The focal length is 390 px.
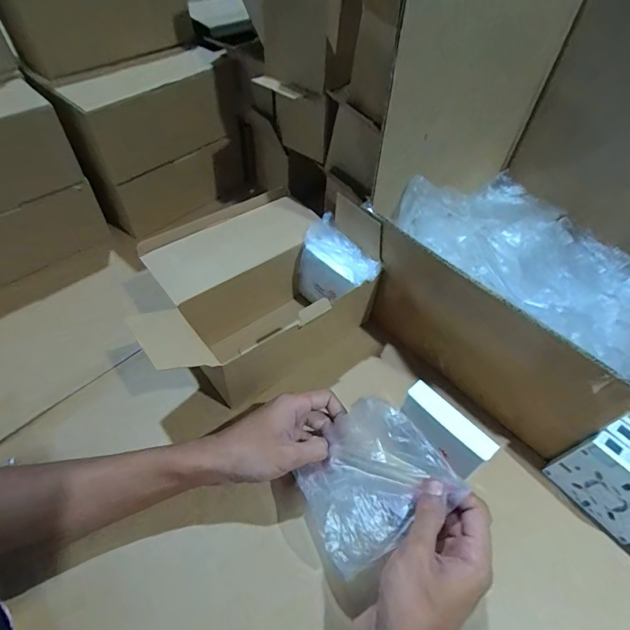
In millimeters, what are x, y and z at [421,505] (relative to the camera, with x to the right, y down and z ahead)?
(85, 153, 310)

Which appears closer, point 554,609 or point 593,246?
point 554,609

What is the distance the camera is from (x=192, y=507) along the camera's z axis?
0.36m

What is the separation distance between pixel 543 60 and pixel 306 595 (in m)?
0.61

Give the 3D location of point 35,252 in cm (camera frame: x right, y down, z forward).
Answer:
(-37.2, -8.2, 51.3)

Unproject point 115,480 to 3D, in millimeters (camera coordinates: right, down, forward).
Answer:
(-168, 139, 325)

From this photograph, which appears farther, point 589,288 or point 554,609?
point 589,288

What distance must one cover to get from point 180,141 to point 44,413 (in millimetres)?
383

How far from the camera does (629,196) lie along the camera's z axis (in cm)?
48.4

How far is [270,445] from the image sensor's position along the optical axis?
1.103 ft

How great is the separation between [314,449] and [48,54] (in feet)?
2.05

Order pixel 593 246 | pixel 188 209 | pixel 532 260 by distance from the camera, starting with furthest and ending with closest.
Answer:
pixel 188 209 → pixel 593 246 → pixel 532 260

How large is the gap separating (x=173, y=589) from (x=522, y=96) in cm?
64.7

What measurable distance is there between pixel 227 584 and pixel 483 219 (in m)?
0.49

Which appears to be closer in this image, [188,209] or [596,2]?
[596,2]

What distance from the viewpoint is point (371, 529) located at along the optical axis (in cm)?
30.7

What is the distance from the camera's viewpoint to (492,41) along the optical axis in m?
0.39

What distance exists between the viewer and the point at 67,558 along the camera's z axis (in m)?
0.33

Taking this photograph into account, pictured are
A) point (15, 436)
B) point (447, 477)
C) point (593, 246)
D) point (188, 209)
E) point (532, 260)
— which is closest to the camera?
point (447, 477)

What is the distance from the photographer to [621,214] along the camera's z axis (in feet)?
1.64

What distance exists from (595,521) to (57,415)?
21.82 inches

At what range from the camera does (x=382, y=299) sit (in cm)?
46.7

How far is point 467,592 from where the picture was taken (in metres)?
0.27
